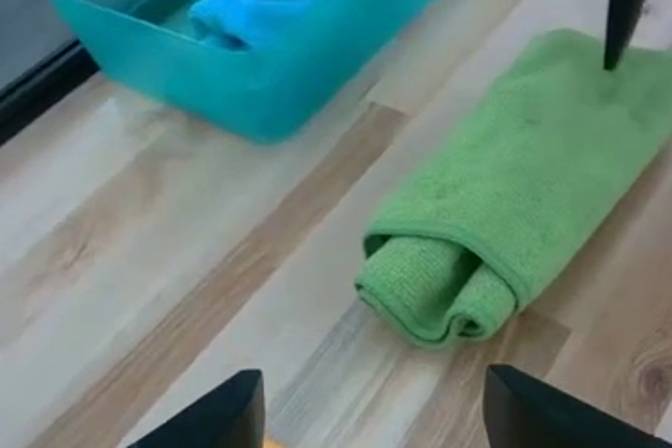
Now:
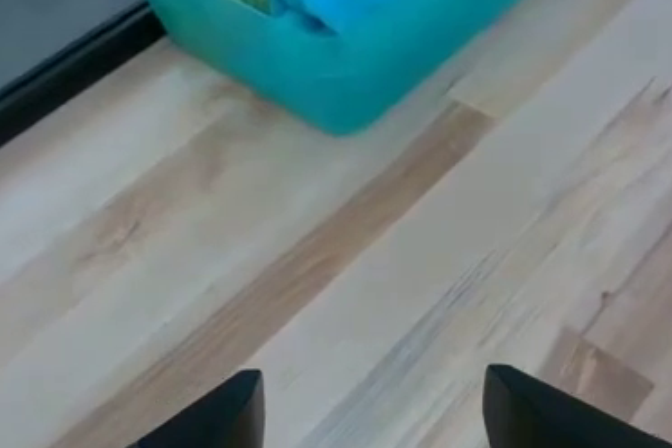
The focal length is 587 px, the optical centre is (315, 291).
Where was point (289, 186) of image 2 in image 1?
[227, 194]
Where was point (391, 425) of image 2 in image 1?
[337, 396]
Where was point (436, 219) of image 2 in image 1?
[364, 208]
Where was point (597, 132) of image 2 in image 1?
hidden
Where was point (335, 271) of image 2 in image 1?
[274, 265]
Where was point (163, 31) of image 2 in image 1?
[96, 66]
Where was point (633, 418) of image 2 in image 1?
[554, 361]
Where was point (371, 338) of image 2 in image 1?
[313, 321]
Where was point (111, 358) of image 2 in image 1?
[69, 370]
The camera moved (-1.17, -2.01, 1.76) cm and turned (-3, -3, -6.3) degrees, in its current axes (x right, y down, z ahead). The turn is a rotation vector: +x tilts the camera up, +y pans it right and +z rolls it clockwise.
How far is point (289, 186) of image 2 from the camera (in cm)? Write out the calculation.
In image 1: (227, 194)
Lens distortion: small
Corrected for the turn = (227, 194) rotated by (3, 3, 6.3) degrees = (270, 155)
Disparity in y = 155 - 186 = -31 px
Pixels from centre = 155 - 291 = -136 px
Depth = (focal length * move down - pixels from centre * move ahead) / disparity = (587 * (-2.01) - (-136) * 1.76) / (-31) = (-1179.87 - (-239.36)) / (-31) = -940.51 / (-31) = 30.3 cm
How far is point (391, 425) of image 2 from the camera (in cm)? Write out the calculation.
In image 1: (337, 396)
Lens distortion: small
Corrected for the turn = (337, 396) rotated by (3, 3, 6.3) degrees = (358, 368)
Disparity in y = 368 - 425 = -57 px
Pixels from centre = 368 - 291 = 77 px
Depth = (focal length * move down - pixels from centre * move ahead) / disparity = (587 * (-2.01) - 77 * 1.76) / (-57) = (-1179.87 - 135.52) / (-57) = -1315.39 / (-57) = 23.1 cm
